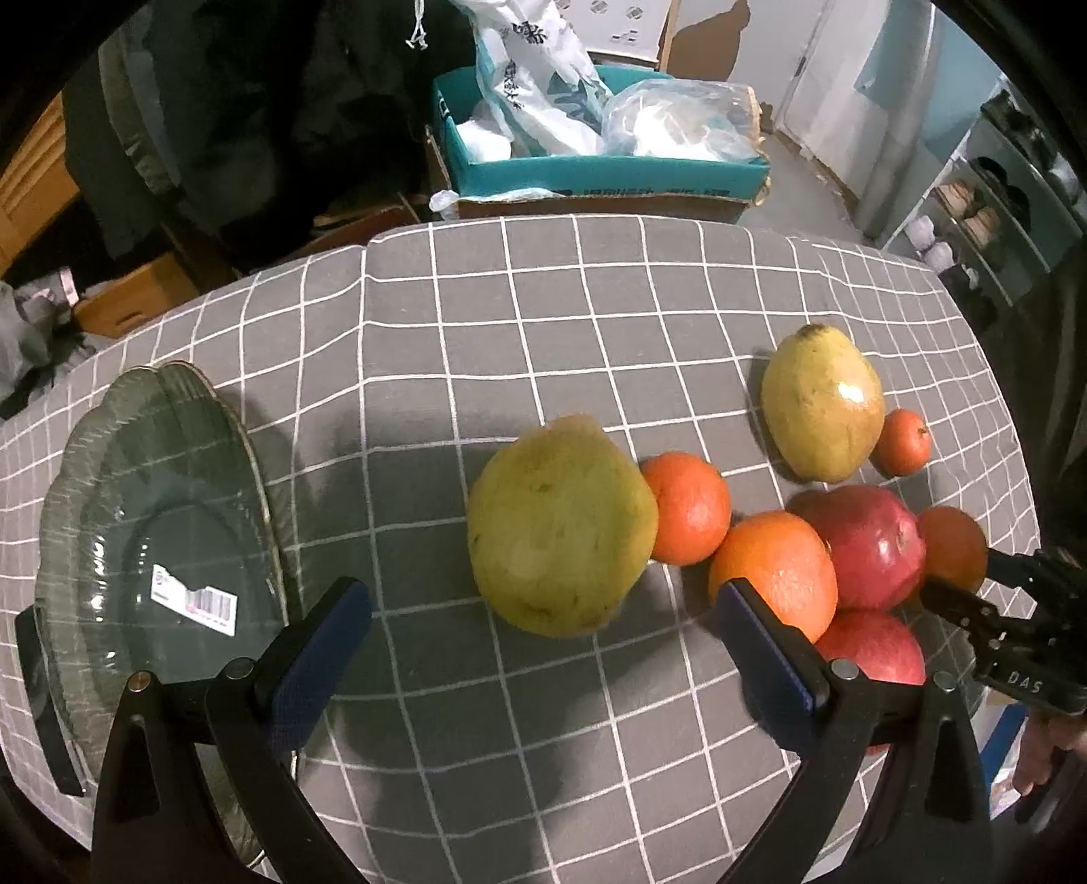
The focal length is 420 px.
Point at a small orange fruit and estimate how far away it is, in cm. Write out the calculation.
Position in the image: (688, 489)
Edges: (682, 451), (695, 563)
Span in pixels = sqrt((695 - 682)^2 + (563 - 451)^2) = 113 px
Real span: about 4.4 cm
Distance from the camera = focal length * real span / span in pixels = 420 * 4.4 / 113 = 16.4 cm
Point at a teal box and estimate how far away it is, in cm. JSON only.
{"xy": [575, 176], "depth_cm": 31.5}
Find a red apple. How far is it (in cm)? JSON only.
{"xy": [874, 541], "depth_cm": 13.8}
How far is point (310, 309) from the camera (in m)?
0.190
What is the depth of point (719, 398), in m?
0.214
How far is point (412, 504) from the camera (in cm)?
16.0
